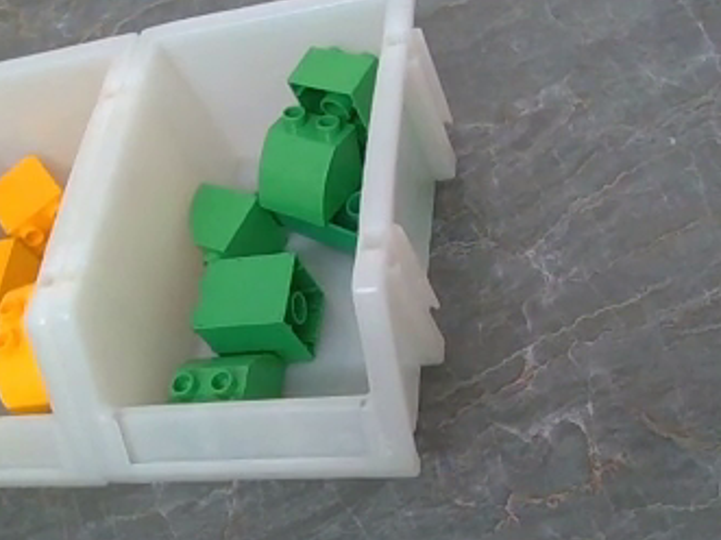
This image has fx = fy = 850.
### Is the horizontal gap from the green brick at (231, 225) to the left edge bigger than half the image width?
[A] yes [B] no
B

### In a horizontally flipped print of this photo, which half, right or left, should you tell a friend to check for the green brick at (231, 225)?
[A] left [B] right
B

